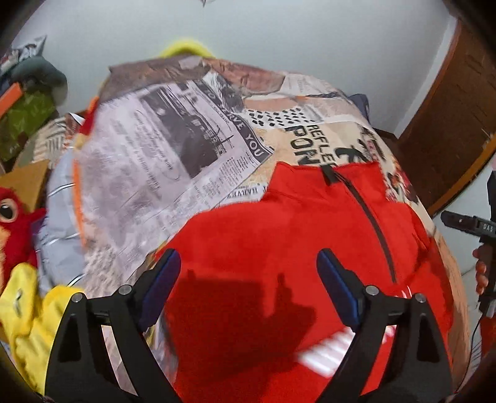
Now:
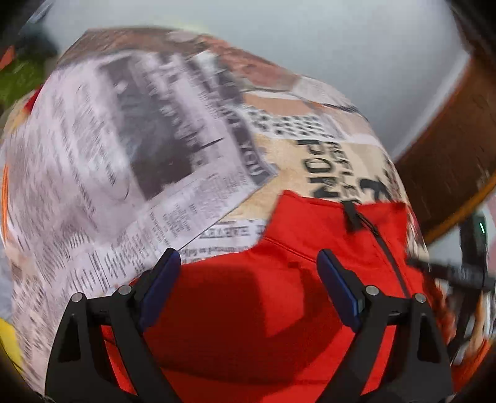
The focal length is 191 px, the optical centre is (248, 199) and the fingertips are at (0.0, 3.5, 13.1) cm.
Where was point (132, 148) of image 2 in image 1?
[179, 148]
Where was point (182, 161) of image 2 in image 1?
[211, 152]
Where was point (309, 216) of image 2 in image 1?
[297, 177]
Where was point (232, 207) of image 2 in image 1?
[245, 177]
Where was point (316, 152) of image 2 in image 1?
[300, 134]
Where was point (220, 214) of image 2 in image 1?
[238, 182]
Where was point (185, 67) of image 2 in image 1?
[200, 88]
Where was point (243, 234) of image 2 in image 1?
[254, 193]
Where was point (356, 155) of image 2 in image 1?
[333, 131]
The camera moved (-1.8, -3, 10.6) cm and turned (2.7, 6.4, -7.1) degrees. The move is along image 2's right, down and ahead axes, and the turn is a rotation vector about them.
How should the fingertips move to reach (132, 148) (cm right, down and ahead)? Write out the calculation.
Same point in image 1: (179, 148)
Lens distortion: too large to triangulate
Depth ≈ 13.7 cm
Right of the camera ≈ -9.8 cm
Down from the camera ≈ -4.4 cm
Offset = (right, down, depth) - fingertips = (-9.8, -4.4, 13.7) - (0.0, 3.5, 13.1) = (-9.8, -7.9, 0.6) cm
Is that point where the fingertips would close? no
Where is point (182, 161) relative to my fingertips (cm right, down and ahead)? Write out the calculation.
Same point in image 1: (211, 152)
Lens distortion: too large to triangulate
Depth ≈ 16.5 cm
Right of the camera ≈ -6.0 cm
Down from the camera ≈ -3.5 cm
Offset = (right, down, depth) - fingertips = (-6.0, -3.5, 16.5) - (0.0, 3.5, 13.1) = (-6.0, -7.0, 3.4) cm
Is that point where the fingertips would close? no
